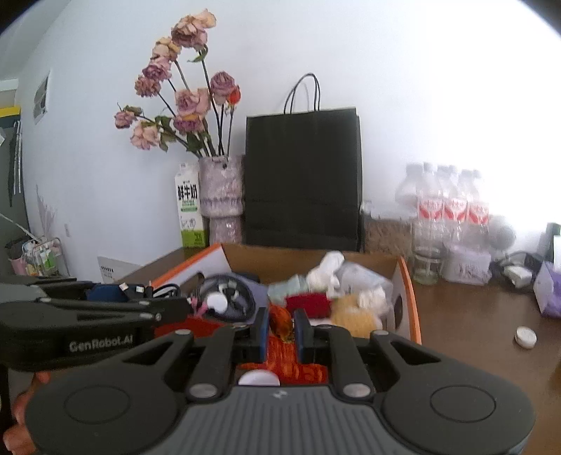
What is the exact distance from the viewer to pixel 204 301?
0.331 metres

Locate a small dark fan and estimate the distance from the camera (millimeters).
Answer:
(224, 297), 349 millimeters

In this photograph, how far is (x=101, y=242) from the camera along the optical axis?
3.511 ft

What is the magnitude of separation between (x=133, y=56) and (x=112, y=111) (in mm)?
248

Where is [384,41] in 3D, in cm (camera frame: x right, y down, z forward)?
(24.7, -50.2, 43.0)

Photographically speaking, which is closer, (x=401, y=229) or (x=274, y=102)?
(x=401, y=229)

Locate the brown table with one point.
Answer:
(473, 332)

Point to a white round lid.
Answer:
(526,338)

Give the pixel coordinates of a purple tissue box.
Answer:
(550, 290)

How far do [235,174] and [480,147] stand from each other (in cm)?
59.5

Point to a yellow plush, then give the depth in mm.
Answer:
(353,315), 268 mm

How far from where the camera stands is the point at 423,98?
454 millimetres

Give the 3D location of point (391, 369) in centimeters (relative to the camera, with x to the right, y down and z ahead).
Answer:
(3.2, 3.3, 6.4)

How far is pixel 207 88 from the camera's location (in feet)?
1.478

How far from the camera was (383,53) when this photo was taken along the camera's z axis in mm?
444

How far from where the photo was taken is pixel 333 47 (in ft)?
1.571

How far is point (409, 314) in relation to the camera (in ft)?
0.833

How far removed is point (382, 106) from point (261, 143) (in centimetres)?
29.3

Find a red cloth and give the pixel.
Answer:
[309, 302]

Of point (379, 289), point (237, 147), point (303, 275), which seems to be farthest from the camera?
point (237, 147)

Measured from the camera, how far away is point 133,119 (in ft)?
1.805

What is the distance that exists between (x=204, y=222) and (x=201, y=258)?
0.910 feet

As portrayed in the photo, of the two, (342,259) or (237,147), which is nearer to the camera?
(342,259)
